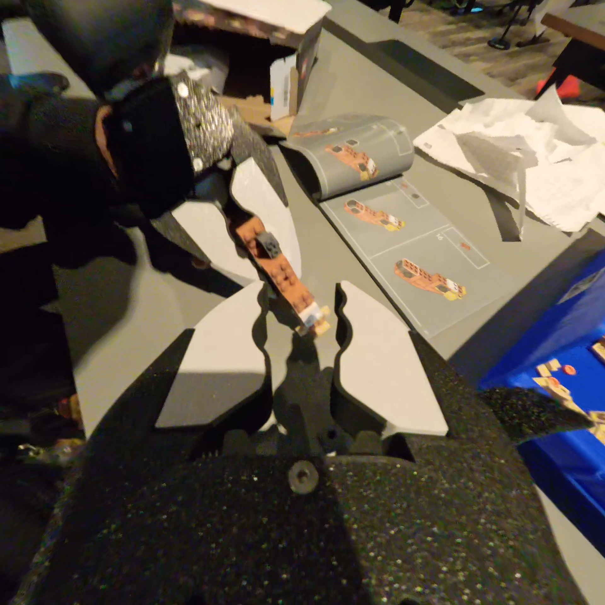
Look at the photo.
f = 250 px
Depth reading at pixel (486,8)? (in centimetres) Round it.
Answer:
350 cm.
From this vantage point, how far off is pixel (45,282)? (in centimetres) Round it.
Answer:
27 cm.
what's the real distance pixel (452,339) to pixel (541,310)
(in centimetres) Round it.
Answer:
10 cm.
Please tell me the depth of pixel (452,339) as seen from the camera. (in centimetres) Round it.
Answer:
22 cm.
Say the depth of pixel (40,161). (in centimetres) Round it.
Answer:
20 cm.
